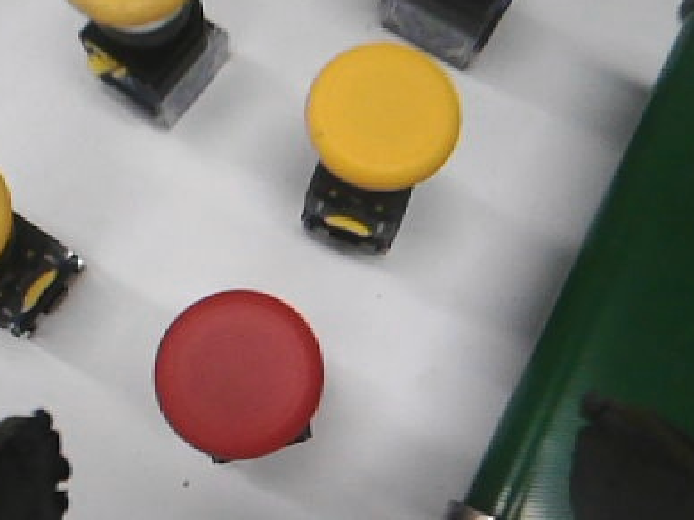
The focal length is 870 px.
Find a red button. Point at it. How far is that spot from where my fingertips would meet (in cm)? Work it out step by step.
Where the fingertips would meet: at (313, 519), depth ≈ 11.6 cm
Red button: at (237, 376), depth ≈ 19.6 cm
Ahead = object depth - fingertip depth = 19.6 - 11.6 = 8.0 cm
Right of the fingertips ≈ -1.7 cm
Down from the fingertips ≈ -0.9 cm
Straight-line distance = √(ahead² + right² + down²) = √(8.0² + (-1.7)² + (-0.9)²) = 8.2 cm
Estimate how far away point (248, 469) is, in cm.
26.6
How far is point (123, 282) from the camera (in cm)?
27.7
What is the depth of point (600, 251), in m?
0.217
